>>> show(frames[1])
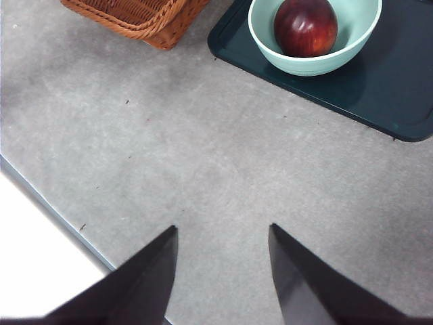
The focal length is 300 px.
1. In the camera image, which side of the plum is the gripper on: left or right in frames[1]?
Left.
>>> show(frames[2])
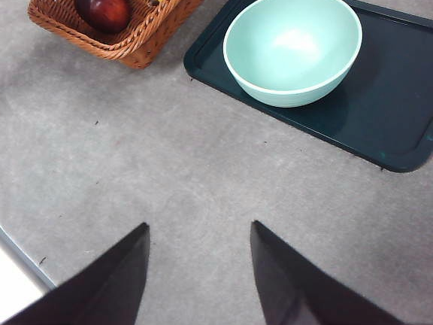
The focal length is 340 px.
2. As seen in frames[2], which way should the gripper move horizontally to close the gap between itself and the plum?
Left.
